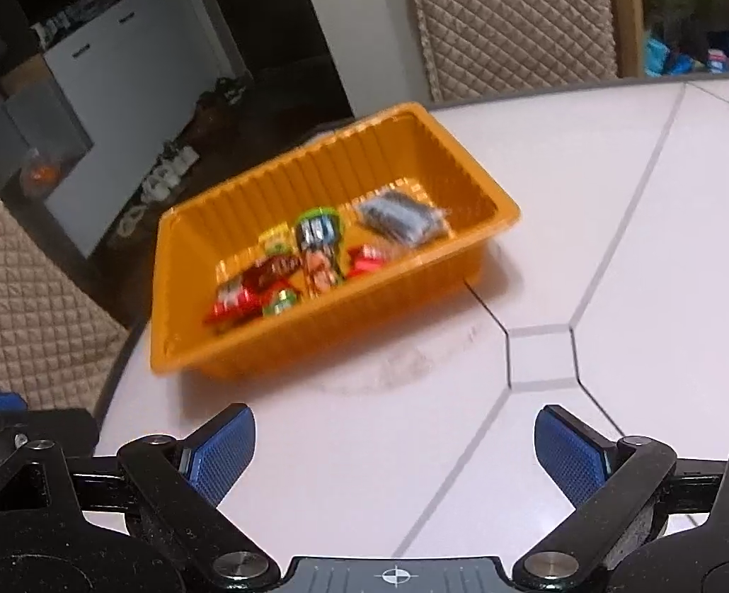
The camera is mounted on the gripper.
- Which sits further from the lens, the spot at pixel (143,246) or the spot at pixel (529,110)?
- The spot at pixel (143,246), it's more distant.
- From the camera, how far is the spot at pixel (42,454)?
- Somewhere near 7.9 centimetres.
- Find the distance between the spot at pixel (432,1) and the camera.
- It's 101.6 centimetres away.
